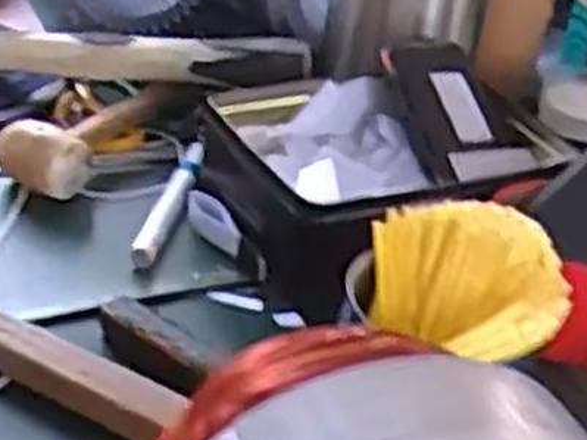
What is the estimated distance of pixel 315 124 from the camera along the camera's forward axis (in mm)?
760

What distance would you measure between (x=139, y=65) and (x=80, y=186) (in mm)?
132

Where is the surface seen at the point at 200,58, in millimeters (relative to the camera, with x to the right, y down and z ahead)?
(-68, -120, 802)

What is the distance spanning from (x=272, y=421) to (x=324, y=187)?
36.2 cm

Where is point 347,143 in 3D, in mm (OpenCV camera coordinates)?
(37, -53, 766)

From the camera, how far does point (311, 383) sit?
11.75 inches

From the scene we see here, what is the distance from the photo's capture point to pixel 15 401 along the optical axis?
0.56 m

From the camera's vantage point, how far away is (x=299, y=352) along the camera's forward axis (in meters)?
0.31

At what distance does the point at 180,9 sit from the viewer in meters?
0.95

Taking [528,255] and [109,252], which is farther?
[109,252]

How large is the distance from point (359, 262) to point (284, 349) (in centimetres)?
27.9

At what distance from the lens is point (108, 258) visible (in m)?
0.67

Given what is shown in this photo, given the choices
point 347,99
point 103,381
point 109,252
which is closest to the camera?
point 103,381

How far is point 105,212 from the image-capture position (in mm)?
722

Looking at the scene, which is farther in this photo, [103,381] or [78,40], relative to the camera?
[78,40]

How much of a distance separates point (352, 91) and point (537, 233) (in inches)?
9.18

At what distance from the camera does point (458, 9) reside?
81.9 centimetres

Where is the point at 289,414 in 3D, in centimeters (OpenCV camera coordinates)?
(-0.2, 5.1, 29.2)

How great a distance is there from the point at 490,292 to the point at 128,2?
0.51 m

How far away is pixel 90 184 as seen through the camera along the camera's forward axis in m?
0.75

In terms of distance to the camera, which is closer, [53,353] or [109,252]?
[53,353]

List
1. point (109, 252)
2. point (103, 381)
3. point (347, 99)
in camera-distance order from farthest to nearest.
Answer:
point (347, 99) > point (109, 252) > point (103, 381)

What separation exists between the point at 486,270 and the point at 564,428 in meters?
0.27
